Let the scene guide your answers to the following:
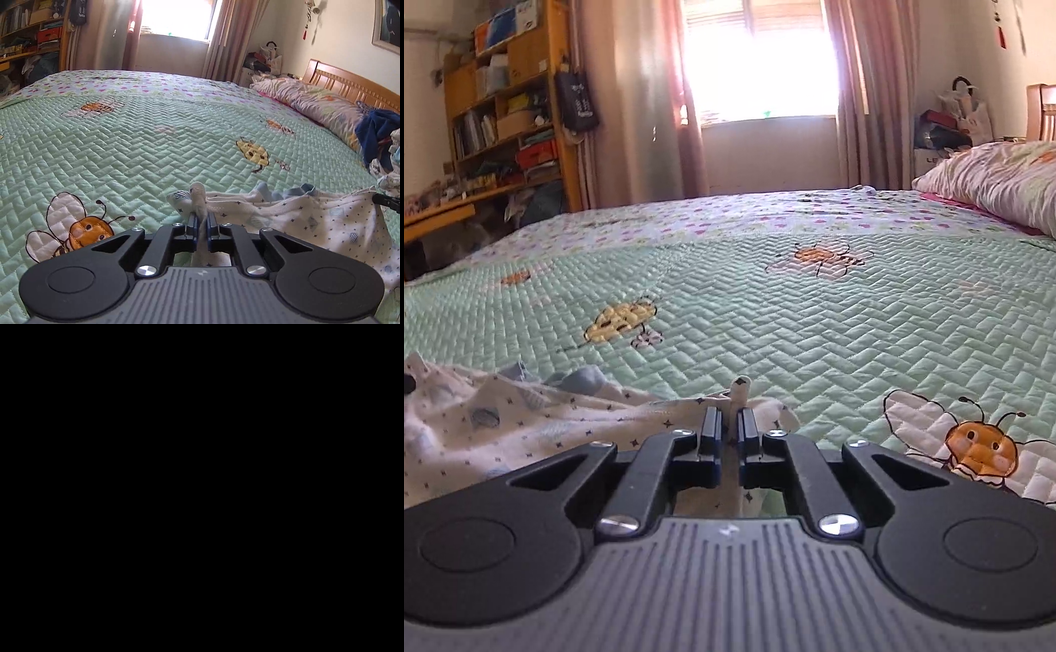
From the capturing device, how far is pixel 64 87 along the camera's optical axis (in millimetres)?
580

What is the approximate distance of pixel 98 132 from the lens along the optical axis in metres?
0.309

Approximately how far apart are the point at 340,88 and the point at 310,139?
116.1 cm

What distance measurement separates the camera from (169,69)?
1.956 meters

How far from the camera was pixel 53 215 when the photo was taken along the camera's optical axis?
0.148 m

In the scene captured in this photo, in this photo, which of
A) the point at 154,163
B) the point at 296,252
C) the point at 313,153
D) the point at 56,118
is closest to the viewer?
the point at 296,252

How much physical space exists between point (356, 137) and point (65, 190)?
3.505 feet

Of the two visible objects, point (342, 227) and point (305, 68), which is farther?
point (305, 68)

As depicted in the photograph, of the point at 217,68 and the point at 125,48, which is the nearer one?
the point at 125,48

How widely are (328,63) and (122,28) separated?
85.18 inches

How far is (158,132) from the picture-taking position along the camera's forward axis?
35.3cm

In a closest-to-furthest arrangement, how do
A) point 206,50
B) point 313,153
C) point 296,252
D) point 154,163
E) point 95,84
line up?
point 296,252 < point 154,163 < point 313,153 < point 95,84 < point 206,50

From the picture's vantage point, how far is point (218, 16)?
164.1cm

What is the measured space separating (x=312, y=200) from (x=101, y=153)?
318 mm

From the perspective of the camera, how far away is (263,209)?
207 mm

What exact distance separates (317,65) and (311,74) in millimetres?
137

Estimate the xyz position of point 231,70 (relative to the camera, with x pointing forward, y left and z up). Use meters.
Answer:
(2.049, -0.357, 1.256)

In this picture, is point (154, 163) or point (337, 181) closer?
point (154, 163)

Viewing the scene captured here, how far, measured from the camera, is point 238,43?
1.852 meters

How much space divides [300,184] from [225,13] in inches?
92.60

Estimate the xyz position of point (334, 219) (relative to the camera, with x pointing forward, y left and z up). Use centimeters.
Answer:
(20.6, -18.4, -6.5)

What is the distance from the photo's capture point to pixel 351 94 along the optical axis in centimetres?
107.3

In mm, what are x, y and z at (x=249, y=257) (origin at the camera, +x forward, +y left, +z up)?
(68, -19, -34)
